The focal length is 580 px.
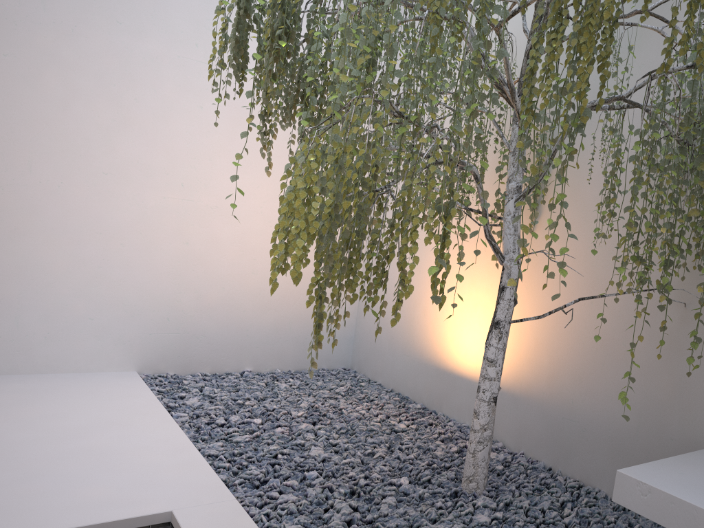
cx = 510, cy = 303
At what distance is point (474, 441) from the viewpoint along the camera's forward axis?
253 cm

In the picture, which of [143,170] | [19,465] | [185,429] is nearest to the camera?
[19,465]

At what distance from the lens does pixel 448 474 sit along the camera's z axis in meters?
2.69

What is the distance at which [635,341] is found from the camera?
8.69 feet

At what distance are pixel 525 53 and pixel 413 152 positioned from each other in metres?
0.89

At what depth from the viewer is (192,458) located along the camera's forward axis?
2.46m

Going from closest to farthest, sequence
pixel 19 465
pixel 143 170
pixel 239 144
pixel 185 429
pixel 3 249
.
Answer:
pixel 19 465, pixel 185 429, pixel 3 249, pixel 143 170, pixel 239 144

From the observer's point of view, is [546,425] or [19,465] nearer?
[19,465]

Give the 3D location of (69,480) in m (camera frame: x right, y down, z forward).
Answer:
(-1.63, 0.65, 2.13)

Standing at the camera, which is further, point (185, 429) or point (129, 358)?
point (129, 358)

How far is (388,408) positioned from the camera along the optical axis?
3.71m

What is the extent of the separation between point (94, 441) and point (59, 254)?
58.6 inches

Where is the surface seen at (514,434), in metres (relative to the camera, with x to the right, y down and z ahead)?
(0.01, 0.73, 3.21)

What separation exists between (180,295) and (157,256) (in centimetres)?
29

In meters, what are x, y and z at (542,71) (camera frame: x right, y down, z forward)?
(0.07, -0.64, 1.60)

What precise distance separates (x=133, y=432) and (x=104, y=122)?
76.3 inches

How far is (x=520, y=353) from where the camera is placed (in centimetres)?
321

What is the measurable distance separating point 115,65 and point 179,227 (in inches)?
39.0

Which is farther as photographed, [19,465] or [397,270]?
[397,270]

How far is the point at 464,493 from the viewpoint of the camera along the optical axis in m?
2.53

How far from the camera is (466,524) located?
2280 mm

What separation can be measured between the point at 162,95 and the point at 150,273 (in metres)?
1.11

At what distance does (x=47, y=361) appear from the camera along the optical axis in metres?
3.40
